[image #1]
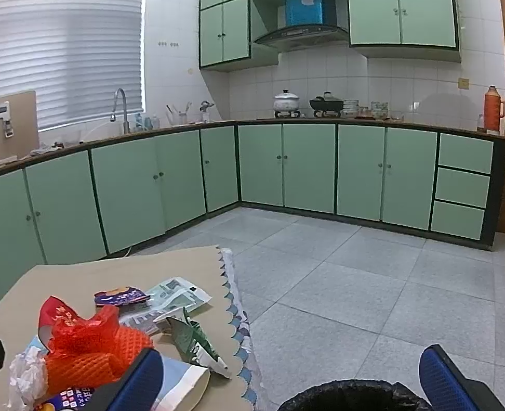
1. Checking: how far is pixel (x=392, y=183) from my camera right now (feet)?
6.8
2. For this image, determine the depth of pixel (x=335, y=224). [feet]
7.8
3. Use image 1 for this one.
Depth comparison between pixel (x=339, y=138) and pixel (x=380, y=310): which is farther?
pixel (x=339, y=138)
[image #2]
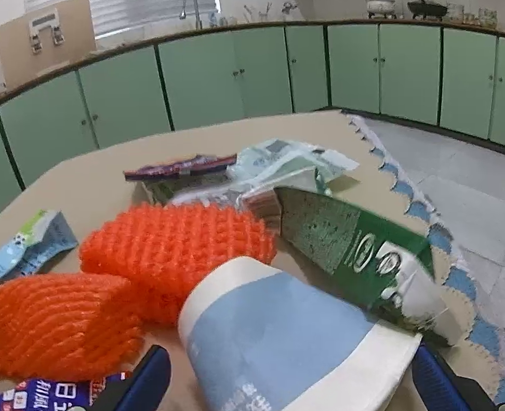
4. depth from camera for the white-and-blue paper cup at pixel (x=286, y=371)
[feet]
0.3
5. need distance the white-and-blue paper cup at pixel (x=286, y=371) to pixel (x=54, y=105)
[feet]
5.5
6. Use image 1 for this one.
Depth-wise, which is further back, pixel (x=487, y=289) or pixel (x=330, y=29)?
pixel (x=330, y=29)
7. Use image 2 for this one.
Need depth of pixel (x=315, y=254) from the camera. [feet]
0.6
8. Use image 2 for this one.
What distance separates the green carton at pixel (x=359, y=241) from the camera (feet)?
0.5
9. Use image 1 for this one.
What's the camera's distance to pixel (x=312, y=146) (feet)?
7.9
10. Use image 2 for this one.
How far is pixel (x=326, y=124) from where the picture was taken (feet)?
1.4
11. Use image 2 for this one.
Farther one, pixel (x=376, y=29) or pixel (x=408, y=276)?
pixel (x=376, y=29)
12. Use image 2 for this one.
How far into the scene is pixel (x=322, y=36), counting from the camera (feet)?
7.4
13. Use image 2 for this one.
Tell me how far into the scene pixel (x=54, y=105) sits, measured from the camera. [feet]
4.3
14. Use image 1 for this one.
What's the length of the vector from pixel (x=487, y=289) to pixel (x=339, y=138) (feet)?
4.8
